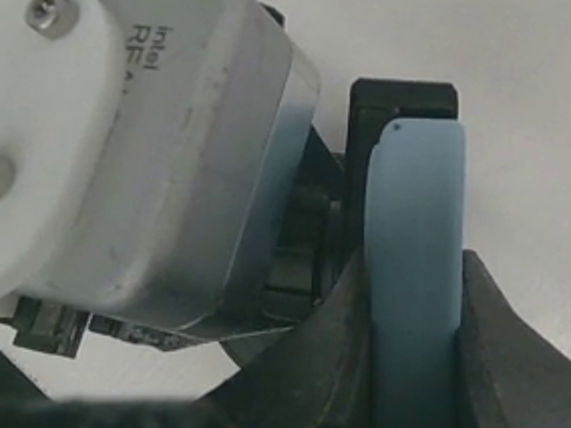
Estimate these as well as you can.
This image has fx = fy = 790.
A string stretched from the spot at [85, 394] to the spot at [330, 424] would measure 34.9 cm.
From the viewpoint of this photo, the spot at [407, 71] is 38.3 cm away.
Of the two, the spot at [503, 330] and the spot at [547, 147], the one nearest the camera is the spot at [503, 330].
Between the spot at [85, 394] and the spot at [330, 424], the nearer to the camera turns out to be the spot at [330, 424].
